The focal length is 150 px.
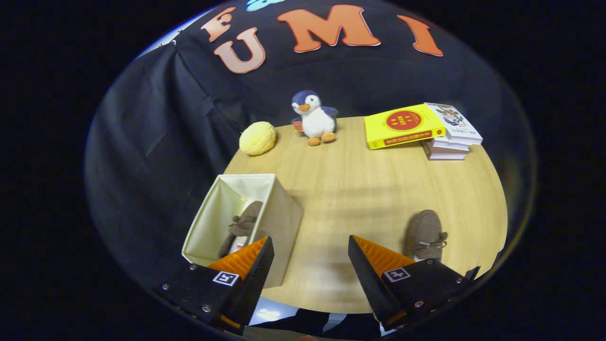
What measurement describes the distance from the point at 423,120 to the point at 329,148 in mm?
350

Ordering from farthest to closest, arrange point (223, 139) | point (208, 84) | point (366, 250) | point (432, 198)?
point (223, 139) > point (208, 84) > point (432, 198) > point (366, 250)

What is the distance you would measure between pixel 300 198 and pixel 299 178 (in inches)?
3.23

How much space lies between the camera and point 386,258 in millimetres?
87

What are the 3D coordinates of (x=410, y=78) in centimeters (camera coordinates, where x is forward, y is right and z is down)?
(41.4, 43.8, -48.3)

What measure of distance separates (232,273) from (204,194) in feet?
3.33

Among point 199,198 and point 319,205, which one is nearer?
point 319,205

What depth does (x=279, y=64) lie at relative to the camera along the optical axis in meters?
0.53

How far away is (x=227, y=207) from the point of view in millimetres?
390

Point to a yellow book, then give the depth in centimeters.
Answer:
(402,125), 39.9 centimeters

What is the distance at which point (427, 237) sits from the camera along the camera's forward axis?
0.674ft

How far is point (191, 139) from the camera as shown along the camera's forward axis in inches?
30.54

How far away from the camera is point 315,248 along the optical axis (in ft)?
1.09

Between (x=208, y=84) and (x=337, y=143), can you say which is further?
(x=208, y=84)

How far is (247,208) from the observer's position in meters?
0.40

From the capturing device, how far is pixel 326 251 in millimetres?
321

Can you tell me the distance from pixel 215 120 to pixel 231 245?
0.90 m

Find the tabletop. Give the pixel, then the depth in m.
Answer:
(359, 189), 0.402 m

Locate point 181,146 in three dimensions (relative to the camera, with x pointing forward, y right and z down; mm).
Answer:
(696, -776, -216)
